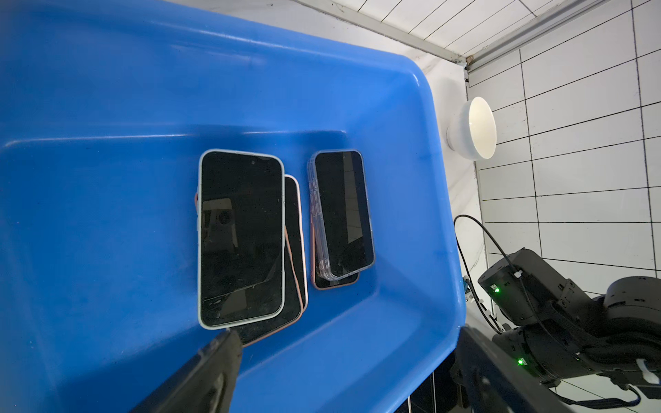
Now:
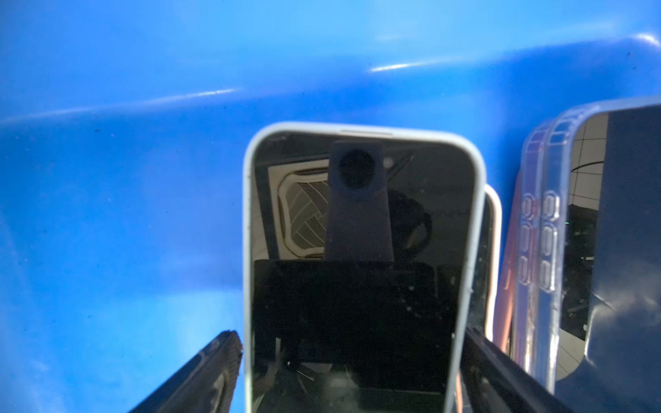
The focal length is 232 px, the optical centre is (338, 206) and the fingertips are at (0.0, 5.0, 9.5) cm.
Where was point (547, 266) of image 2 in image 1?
[317, 205]
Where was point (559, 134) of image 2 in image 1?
[312, 159]
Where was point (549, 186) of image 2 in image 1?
[312, 176]
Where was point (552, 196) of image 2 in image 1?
[314, 180]
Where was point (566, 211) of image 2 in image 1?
[318, 184]
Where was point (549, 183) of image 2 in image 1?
[312, 176]
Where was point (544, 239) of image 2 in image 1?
[315, 195]
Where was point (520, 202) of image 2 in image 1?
[308, 185]
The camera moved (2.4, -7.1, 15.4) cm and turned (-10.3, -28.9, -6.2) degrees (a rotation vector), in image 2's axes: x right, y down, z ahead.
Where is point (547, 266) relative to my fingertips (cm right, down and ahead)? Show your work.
In image 1: (317, 205)
Lens distortion: small
With the camera's turn undone = (317, 205) rotated by (10.3, 28.9, 6.2) degrees = (444, 164)
Shift in x = 444 − 547 = -103 px
Pixels from centre = 444 − 338 = 106 px
Depth = (focal length × move right − pixels from centre × move ahead) / shift = (232 × 2.4 − 106 × 15.4) / (-103) = (556.8 − 1632.4) / (-103) = -1075.6 / (-103) = 10.4 cm
Right of the camera ≈ 9.4 cm
Down from the camera ≈ 2.5 cm
From the fingertips = (right, down, depth) − fingertips = (9.4, 2.5, 10.4) − (0.0, 5.0, 9.5) = (9.4, -2.5, 0.9) cm
Between the fingers? no
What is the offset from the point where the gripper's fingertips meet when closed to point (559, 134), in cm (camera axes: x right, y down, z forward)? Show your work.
In image 1: (312, 159)
Lens distortion: small
With the camera's turn undone = (312, 159) rotated by (10.3, 28.9, 6.2) degrees = (445, 111)
Shift in x = 445 − 559 = -114 px
Pixels from centre = 445 − 338 = 107 px
Depth = (focal length × move right − pixels from centre × move ahead) / shift = (232 × 2.4 − 107 × 15.4) / (-114) = (556.8 − 1647.8) / (-114) = -1091 / (-114) = 9.6 cm
Right of the camera ≈ 9.1 cm
Down from the camera ≈ -2.8 cm
From the fingertips = (right, down, depth) − fingertips = (9.1, -2.8, 9.6) − (0.0, 5.0, 9.5) = (9.1, -7.8, 0.1) cm
Between the fingers? no
